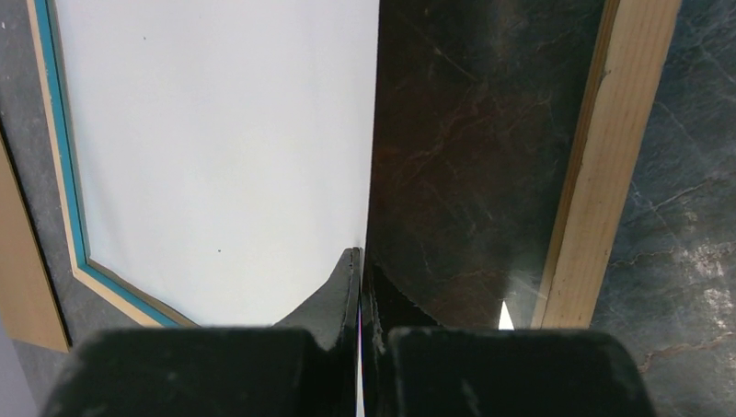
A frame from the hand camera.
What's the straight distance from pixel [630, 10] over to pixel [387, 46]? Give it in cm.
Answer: 9
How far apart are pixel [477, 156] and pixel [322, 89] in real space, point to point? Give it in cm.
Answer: 8
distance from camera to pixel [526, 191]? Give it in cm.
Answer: 15
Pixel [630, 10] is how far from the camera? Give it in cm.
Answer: 11
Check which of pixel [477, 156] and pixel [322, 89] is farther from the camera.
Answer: pixel [322, 89]
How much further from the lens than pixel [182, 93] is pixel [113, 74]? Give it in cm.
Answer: 4
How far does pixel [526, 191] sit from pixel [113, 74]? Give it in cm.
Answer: 30
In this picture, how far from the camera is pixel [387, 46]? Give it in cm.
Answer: 17
